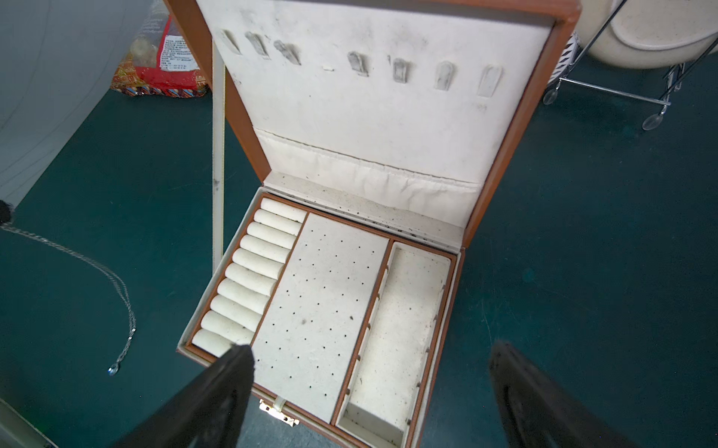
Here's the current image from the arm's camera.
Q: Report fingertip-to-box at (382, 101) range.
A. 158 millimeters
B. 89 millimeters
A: A
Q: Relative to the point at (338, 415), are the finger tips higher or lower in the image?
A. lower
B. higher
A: B
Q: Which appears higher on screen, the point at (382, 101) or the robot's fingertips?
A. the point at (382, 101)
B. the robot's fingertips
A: A
